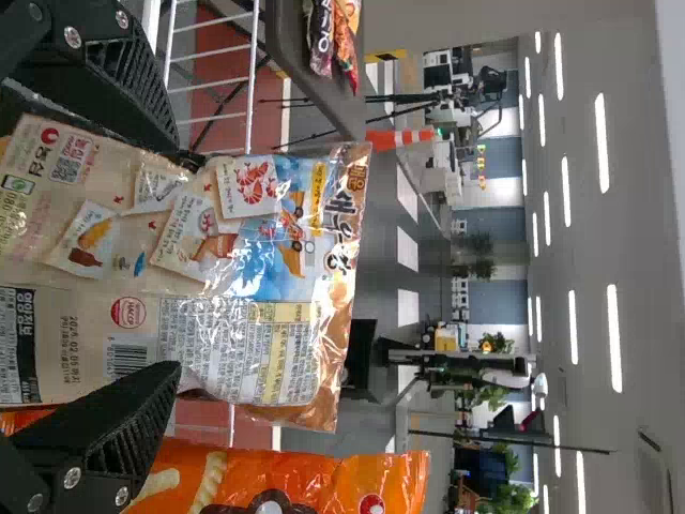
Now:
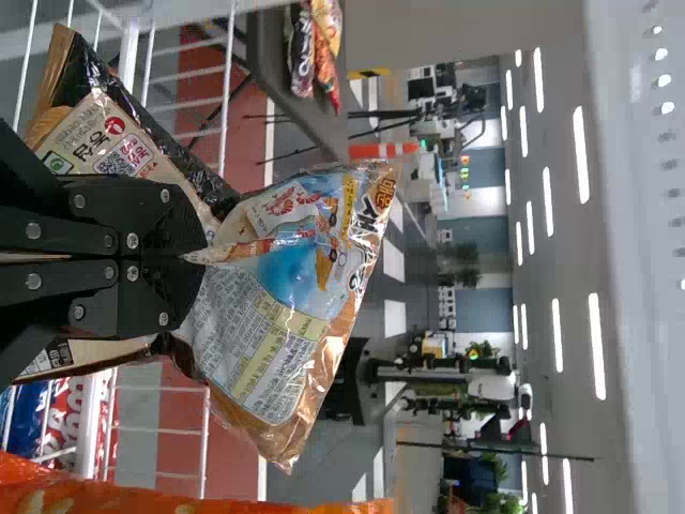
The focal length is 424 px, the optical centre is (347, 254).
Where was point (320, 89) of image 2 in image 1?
[339, 68]
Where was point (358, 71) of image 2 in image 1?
[374, 54]
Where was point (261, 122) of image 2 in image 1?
[277, 106]
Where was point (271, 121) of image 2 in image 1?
[287, 105]
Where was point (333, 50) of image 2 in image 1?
[352, 28]
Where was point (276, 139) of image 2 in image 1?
[292, 123]
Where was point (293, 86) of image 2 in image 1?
[313, 62]
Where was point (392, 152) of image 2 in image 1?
[408, 140]
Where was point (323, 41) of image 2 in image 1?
[342, 17]
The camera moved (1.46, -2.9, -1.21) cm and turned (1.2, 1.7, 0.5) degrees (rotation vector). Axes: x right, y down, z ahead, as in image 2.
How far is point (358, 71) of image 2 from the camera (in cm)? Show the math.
In image 1: (374, 54)
Lens distortion: small
With the camera's turn undone = (374, 54) rotated by (-1.2, -1.7, -0.5) degrees = (360, 65)
Shift in y = 65 - 71 = -6 px, too small to triangulate
Estimated depth: about 223.9 cm
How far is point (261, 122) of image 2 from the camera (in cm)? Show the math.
In image 1: (277, 106)
Lens distortion: small
With the camera's turn undone = (277, 106) rotated by (-1.2, -1.7, -0.5) degrees = (263, 116)
Shift in y = 116 - 122 = -6 px, too small to triangulate
Estimated depth: about 259.0 cm
